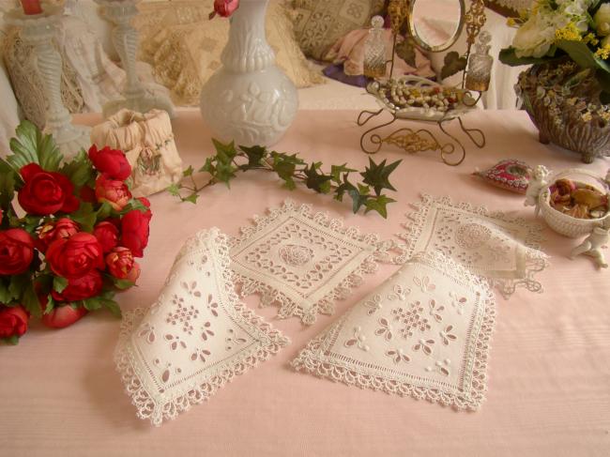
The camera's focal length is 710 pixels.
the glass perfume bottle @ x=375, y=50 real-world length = 7.8 cm
